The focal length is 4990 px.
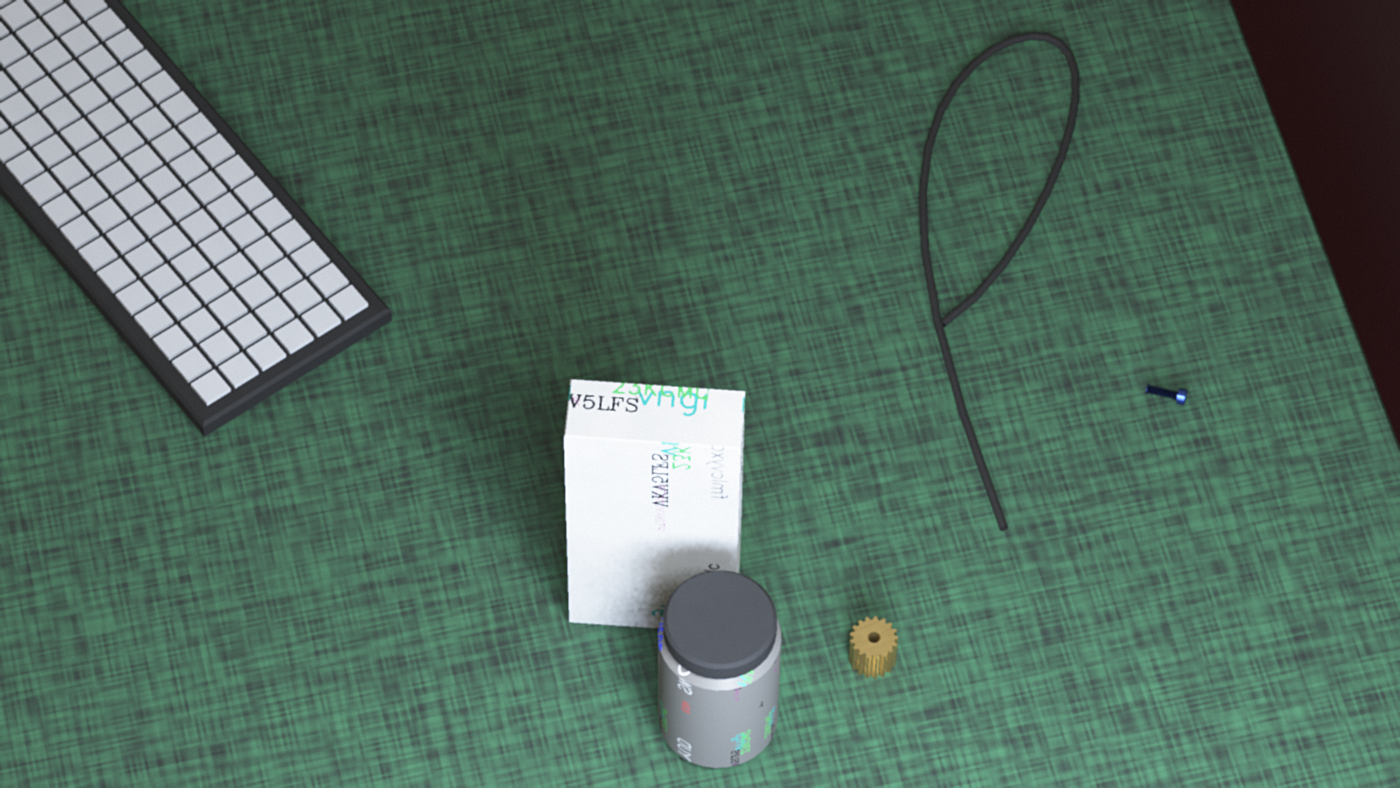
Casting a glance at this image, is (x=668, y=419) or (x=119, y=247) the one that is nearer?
(x=668, y=419)

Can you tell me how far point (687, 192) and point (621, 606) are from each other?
0.29 m

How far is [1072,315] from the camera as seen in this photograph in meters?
2.87

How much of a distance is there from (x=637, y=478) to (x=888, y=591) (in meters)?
0.21

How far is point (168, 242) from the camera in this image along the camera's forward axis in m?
2.87

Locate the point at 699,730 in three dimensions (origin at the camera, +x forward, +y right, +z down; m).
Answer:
(2.667, 0.000, 0.180)

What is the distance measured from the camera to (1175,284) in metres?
2.88

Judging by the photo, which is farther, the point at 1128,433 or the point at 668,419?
the point at 1128,433

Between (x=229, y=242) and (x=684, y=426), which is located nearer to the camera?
(x=684, y=426)

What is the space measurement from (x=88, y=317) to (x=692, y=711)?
0.46 m

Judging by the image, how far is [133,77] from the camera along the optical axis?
9.624 ft

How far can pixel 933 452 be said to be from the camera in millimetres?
2815

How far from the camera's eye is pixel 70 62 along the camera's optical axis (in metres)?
2.94

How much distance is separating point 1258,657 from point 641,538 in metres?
0.35

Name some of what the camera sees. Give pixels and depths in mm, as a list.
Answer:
- box [648,495]: 2633 mm

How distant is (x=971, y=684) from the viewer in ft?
8.97

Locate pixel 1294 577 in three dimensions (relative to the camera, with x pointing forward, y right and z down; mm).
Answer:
(2773, 330, 102)

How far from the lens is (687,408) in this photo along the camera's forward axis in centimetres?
260.0
